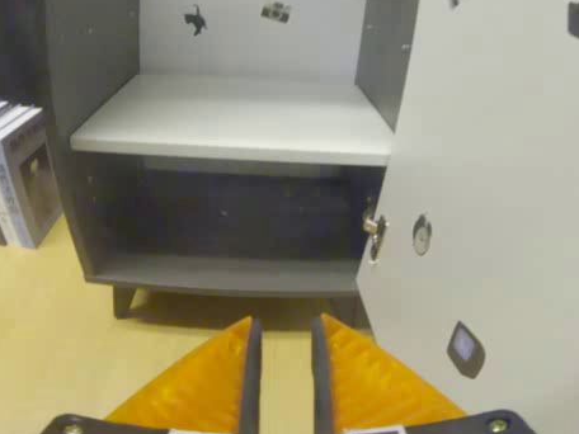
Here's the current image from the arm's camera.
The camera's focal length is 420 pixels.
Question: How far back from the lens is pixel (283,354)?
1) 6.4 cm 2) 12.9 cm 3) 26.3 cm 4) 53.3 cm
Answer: 4

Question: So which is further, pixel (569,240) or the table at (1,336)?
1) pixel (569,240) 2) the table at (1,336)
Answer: 2

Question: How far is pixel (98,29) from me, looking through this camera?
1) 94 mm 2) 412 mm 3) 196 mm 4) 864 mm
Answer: 2

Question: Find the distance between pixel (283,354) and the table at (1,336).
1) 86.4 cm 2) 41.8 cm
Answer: 2

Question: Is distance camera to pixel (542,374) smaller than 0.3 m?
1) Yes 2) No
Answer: 1

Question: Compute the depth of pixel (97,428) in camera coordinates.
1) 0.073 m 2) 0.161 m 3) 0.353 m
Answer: 1

